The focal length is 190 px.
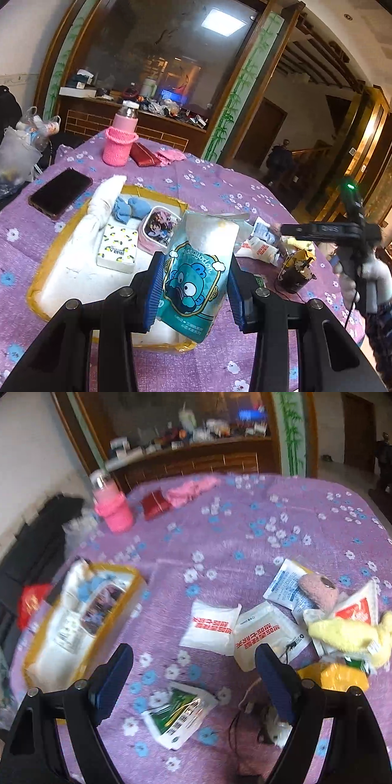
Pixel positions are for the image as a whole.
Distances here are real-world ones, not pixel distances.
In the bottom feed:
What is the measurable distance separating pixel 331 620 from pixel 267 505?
35.4 cm

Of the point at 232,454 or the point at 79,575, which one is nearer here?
the point at 79,575

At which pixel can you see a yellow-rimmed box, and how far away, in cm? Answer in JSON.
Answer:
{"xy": [123, 615], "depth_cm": 27.5}

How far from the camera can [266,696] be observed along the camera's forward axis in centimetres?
17.6

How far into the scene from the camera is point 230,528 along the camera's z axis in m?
0.377

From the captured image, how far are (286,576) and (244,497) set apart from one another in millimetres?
308

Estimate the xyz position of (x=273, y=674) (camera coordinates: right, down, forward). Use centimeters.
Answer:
(3.9, 4.3, 8.1)

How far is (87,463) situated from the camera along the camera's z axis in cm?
113.3

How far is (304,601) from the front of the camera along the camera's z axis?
211 millimetres

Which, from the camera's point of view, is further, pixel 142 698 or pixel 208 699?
pixel 142 698

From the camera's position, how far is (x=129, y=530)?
0.482 metres

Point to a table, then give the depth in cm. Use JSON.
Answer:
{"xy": [255, 528], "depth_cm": 36.2}

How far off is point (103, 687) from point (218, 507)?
0.462 m

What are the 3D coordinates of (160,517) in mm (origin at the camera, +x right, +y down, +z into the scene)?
(-98, -197, 481)

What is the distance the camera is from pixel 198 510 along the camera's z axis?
45.1 cm

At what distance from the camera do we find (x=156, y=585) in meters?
0.319

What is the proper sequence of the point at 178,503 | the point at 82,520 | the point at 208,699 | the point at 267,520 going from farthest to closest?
the point at 82,520 > the point at 178,503 > the point at 267,520 > the point at 208,699

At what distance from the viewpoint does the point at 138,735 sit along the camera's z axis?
17.1cm

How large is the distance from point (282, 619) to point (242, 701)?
0.115 m
